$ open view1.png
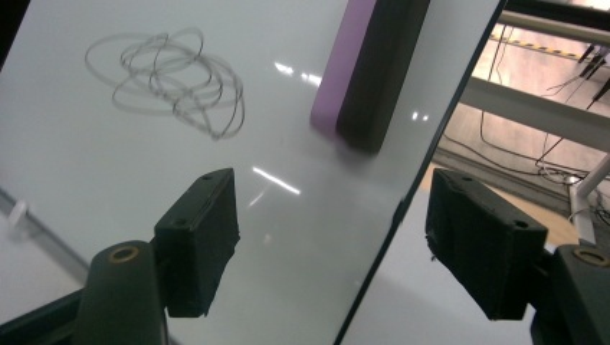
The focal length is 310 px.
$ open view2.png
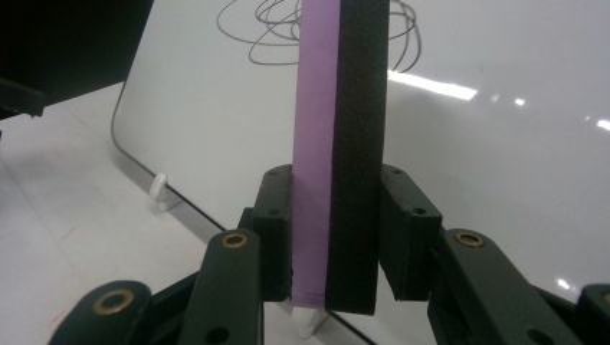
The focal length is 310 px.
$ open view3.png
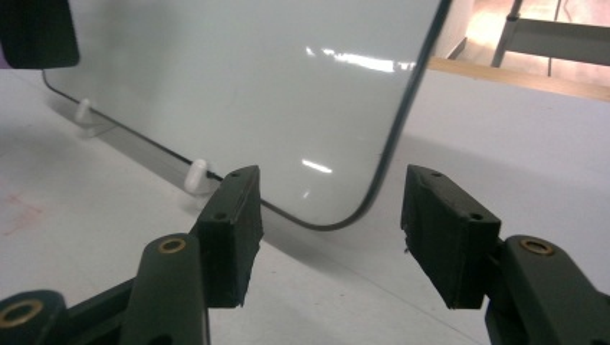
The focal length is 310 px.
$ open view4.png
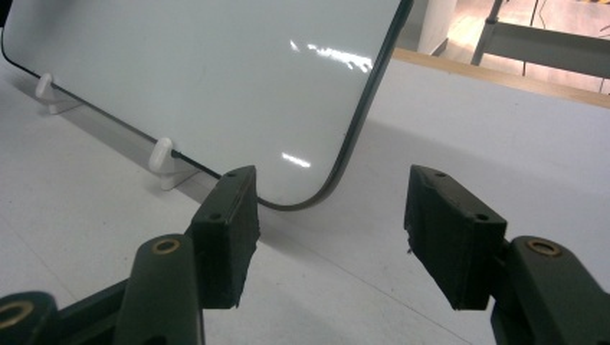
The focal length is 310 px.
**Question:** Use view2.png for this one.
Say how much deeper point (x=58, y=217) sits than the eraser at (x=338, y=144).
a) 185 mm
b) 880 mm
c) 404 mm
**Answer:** a)

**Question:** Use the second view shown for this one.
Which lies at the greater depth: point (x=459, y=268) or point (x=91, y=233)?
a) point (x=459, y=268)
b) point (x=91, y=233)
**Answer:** b)

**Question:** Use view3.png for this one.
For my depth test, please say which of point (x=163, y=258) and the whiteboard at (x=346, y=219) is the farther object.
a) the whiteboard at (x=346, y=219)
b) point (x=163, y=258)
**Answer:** a)

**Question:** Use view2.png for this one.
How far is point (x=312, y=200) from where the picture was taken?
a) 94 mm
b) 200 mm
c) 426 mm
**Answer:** a)

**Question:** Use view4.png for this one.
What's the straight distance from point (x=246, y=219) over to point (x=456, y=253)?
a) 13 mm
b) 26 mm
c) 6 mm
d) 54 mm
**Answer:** d)

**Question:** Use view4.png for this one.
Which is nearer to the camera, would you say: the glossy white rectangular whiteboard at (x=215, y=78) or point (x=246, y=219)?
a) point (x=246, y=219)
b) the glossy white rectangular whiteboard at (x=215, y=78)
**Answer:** a)

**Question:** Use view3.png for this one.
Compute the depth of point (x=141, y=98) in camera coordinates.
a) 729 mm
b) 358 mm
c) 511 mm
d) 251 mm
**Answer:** d)

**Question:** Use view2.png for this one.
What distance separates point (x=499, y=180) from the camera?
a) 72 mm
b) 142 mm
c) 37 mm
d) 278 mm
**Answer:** b)

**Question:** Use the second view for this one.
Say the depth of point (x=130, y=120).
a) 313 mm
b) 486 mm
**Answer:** a)

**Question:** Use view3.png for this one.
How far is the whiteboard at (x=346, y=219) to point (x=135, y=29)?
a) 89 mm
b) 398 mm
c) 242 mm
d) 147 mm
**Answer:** c)

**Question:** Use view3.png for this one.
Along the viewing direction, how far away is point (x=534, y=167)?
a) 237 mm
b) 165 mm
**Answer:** a)

